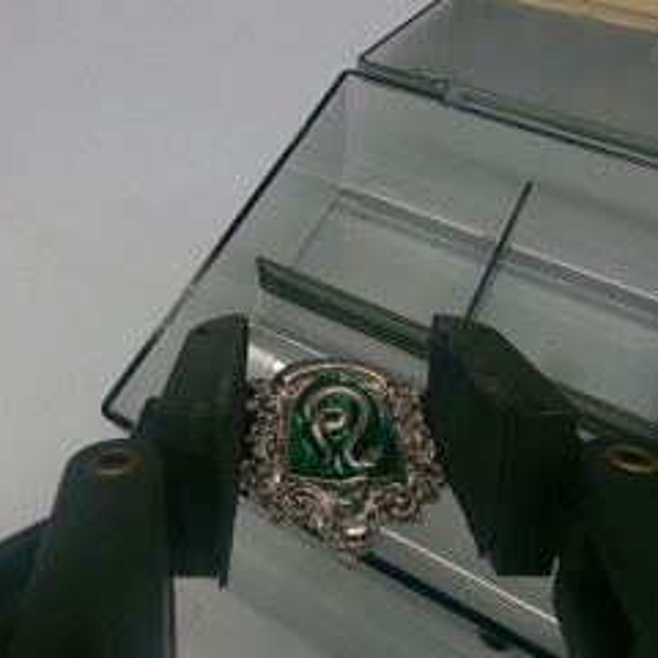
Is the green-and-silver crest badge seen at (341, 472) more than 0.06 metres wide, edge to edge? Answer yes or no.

No

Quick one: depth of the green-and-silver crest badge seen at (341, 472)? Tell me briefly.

0.090 metres.

